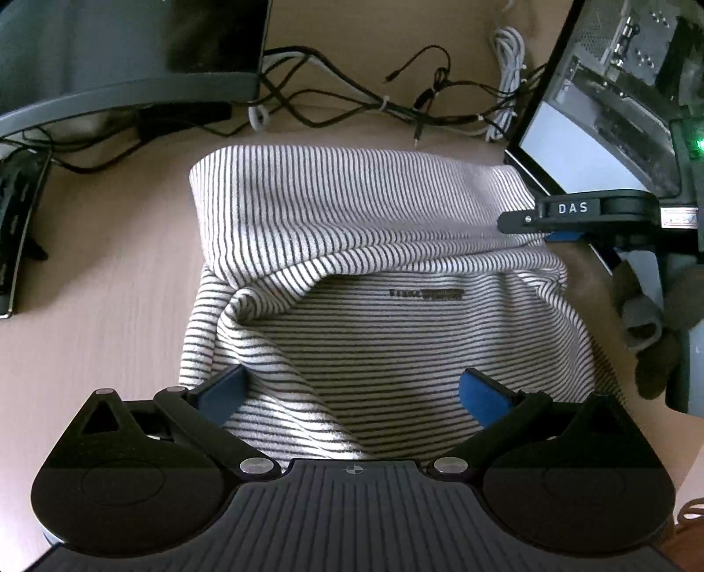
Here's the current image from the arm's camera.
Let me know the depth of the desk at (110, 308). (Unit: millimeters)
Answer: The depth at the desk at (110, 308) is 154mm.
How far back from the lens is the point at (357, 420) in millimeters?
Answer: The point at (357, 420) lies at roughly 147mm from the camera.
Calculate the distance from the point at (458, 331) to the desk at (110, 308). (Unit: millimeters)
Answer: The Euclidean distance from the point at (458, 331) to the desk at (110, 308) measures 214mm.
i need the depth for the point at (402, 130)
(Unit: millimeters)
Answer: From where the picture was taken, the point at (402, 130) is about 380mm away.
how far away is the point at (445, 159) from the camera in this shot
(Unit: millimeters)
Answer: The camera sees the point at (445, 159) at a depth of 257mm.
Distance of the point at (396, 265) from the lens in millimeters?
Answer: The point at (396, 265) is at a depth of 192mm.
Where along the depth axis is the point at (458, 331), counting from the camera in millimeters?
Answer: From where the picture was taken, the point at (458, 331) is about 198mm away.
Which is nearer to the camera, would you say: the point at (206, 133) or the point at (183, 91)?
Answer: In the comparison between the point at (206, 133) and the point at (183, 91), the closer to the camera is the point at (183, 91).
